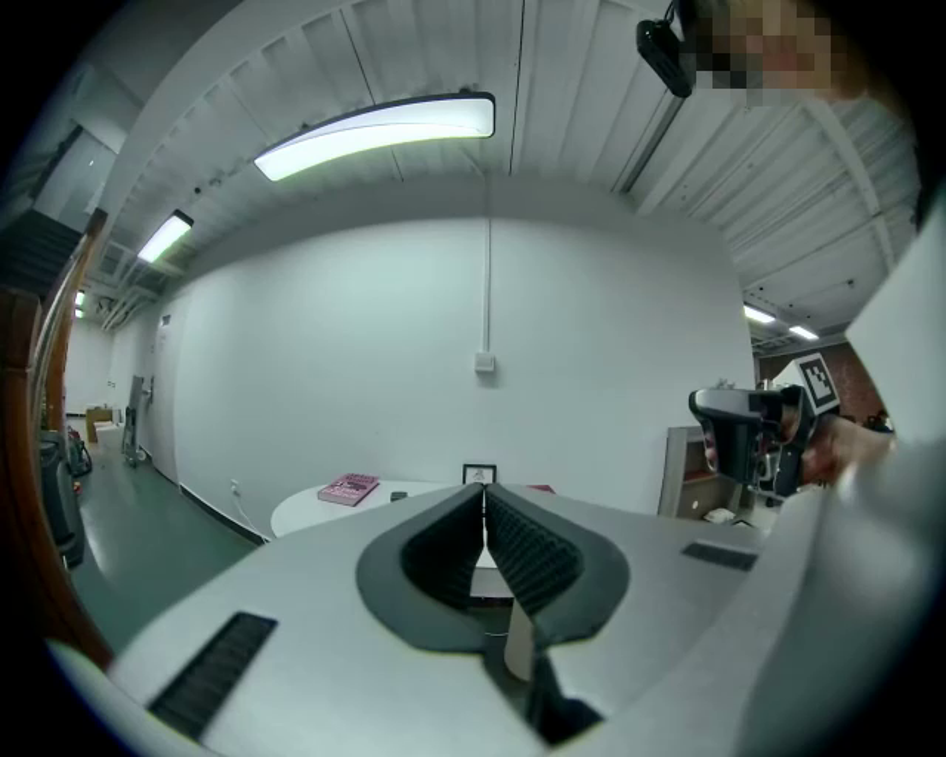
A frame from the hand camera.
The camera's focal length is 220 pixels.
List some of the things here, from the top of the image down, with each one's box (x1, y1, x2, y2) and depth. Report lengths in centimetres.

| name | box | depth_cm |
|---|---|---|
| white wall socket box | [474, 352, 495, 373] | 100.6 |
| pink book | [318, 473, 378, 507] | 75.3 |

